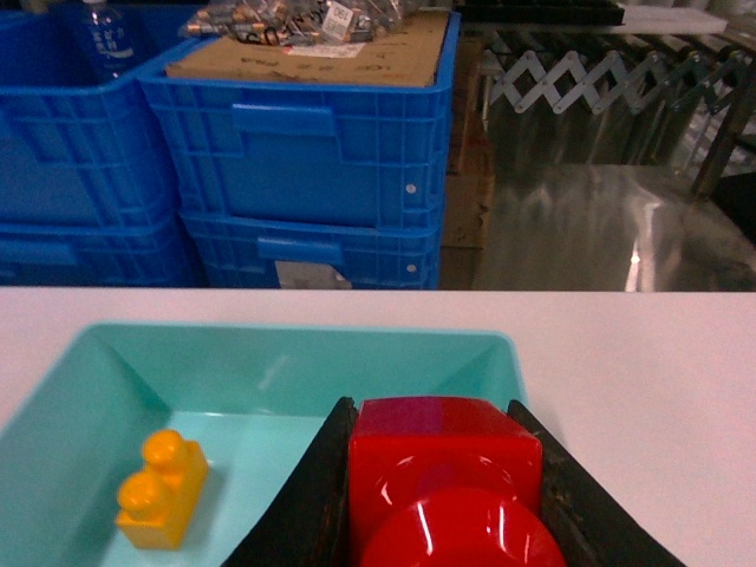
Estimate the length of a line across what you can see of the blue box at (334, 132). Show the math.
Actual size: about 30.6 cm
Endpoints: (171, 151), (449, 120)
Size in pixels = sqrt((449 - 171)^2 + (151 - 120)^2) = 280 px
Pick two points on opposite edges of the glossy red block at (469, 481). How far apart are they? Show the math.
Actual size: about 2.9 cm
Endpoints: (350, 481), (540, 481)
Size in pixels = 540 - 350 = 190 px
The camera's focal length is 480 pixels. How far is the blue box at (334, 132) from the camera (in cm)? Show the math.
Distance from the camera = focal length * actual size / size in pixels = 480 * 30.6 / 280 = 52.5 cm
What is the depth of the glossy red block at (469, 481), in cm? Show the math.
Distance from the camera = focal length * actual size / size in pixels = 480 * 2.9 / 190 = 7.3 cm
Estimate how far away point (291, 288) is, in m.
0.628
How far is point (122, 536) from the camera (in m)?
0.325
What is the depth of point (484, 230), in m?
1.027
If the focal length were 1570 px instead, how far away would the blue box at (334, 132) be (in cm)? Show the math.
Distance from the camera = focal length * actual size / size in pixels = 1570 * 30.6 / 280 = 171.6 cm
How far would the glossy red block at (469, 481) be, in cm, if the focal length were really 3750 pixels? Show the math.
Distance from the camera = focal length * actual size / size in pixels = 3750 * 2.9 / 190 = 57.2 cm
